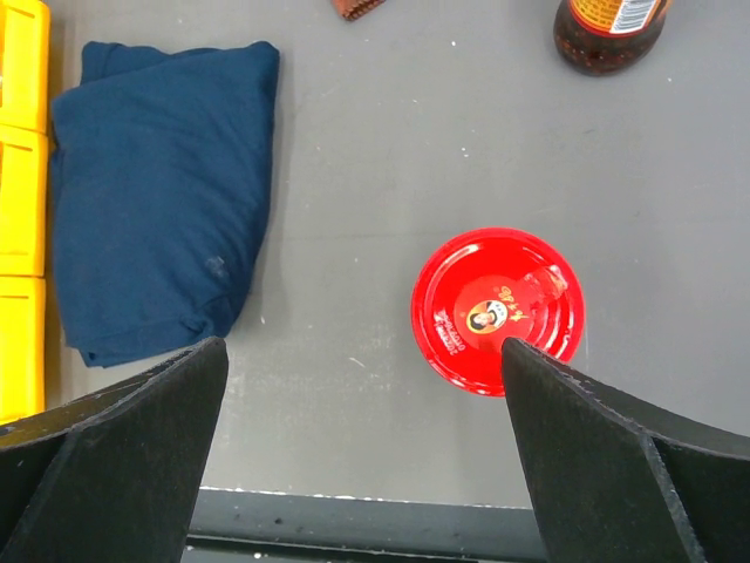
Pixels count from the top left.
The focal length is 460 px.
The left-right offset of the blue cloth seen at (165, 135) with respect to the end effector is 15.2 cm to the left.
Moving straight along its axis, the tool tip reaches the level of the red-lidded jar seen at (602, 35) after 21.2 cm.
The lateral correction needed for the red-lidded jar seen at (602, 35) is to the right.
